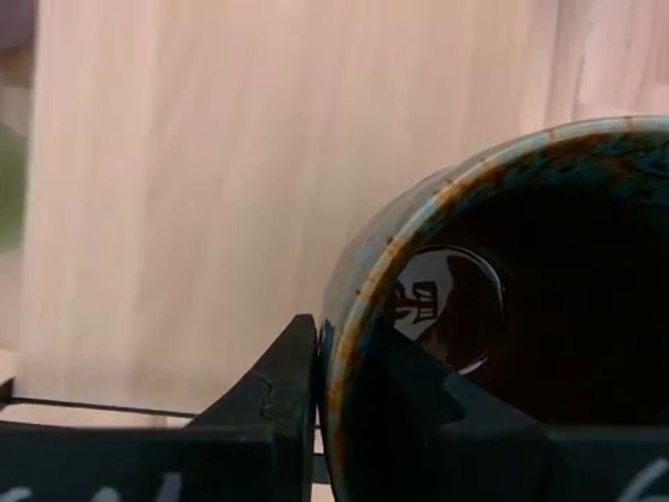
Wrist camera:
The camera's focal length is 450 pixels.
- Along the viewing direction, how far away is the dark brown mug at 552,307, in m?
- 0.166m
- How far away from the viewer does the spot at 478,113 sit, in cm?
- 18.7cm
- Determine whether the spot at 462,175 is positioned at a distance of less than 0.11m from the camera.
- Yes
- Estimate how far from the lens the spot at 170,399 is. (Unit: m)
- 0.181m
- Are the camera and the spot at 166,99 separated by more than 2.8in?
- Yes
